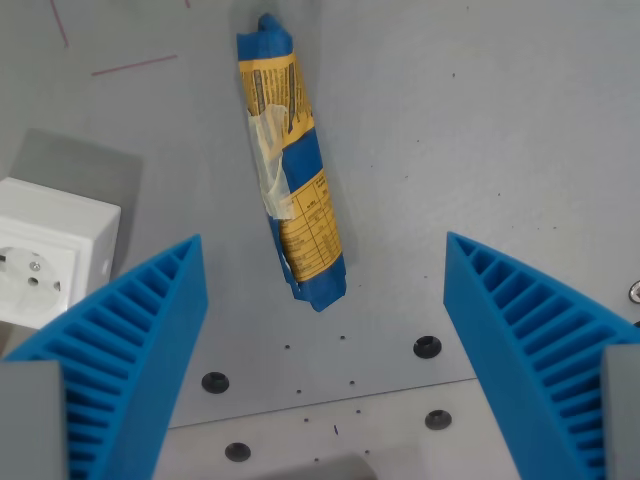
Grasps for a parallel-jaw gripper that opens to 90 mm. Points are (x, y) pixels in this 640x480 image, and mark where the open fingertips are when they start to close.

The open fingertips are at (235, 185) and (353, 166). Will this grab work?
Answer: Yes

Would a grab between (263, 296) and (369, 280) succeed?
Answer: No

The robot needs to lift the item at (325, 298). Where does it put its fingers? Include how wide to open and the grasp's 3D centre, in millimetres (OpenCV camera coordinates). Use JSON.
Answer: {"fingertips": [[243, 183], [343, 162]], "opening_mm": 56, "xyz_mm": [-16, -40, 327]}

